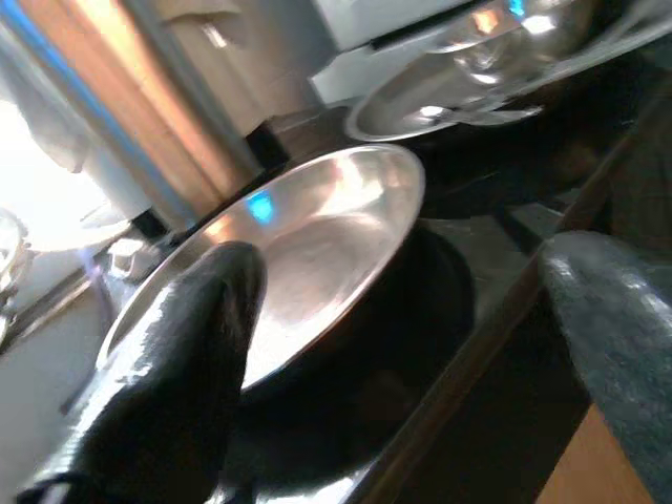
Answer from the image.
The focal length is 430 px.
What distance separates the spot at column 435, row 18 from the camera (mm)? About 400 millimetres.
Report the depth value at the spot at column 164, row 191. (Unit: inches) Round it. About 14 inches.
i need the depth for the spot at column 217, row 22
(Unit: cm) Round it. About 44 centimetres.
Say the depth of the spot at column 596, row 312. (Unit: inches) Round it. About 3 inches.
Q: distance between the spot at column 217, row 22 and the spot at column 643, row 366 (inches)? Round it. About 19 inches.
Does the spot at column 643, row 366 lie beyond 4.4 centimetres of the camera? Yep.
